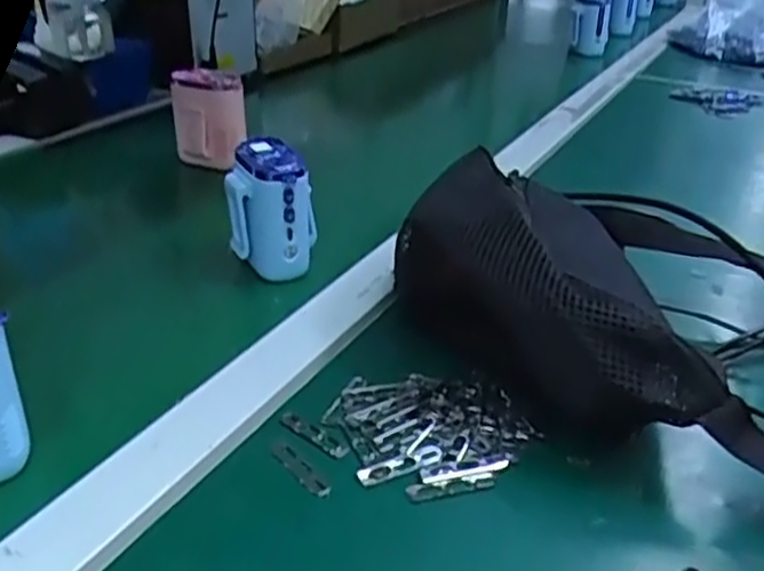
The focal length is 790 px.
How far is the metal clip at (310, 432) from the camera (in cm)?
39.7
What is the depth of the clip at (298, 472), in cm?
37.4
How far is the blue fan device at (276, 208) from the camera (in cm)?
54.8
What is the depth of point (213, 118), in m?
0.70
